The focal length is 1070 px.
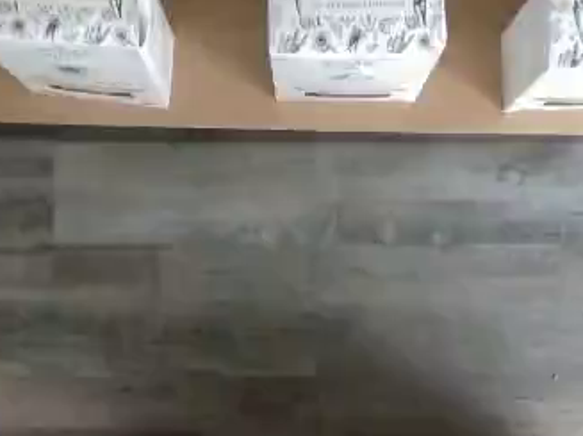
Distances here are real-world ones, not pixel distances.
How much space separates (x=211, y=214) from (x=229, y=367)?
14.5 cm

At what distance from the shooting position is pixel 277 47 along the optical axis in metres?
0.760

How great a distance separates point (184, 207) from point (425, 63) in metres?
0.312

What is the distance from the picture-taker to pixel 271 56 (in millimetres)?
769

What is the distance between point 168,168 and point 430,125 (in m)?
0.249

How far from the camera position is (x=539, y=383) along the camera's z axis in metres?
0.984

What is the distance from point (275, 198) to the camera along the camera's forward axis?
1008mm

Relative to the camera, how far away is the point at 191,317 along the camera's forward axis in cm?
99.8

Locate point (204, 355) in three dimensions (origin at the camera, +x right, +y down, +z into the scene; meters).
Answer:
(-0.082, 0.128, 0.995)

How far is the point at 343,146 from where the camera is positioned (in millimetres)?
1012

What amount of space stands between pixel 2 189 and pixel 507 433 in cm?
52.3

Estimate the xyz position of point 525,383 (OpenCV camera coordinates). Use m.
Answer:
(0.215, 0.152, 0.985)

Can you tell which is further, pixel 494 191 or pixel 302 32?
pixel 494 191

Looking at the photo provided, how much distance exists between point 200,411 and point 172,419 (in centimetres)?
2.8

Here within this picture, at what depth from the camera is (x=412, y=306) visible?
3.260ft

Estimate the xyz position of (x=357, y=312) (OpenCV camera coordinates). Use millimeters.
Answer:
(62, 88, 995)

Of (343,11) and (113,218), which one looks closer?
(343,11)

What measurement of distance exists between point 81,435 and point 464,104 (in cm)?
46.0

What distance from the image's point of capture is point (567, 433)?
0.980 meters

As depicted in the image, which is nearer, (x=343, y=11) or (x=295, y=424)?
(x=343, y=11)

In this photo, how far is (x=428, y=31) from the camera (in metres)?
0.754
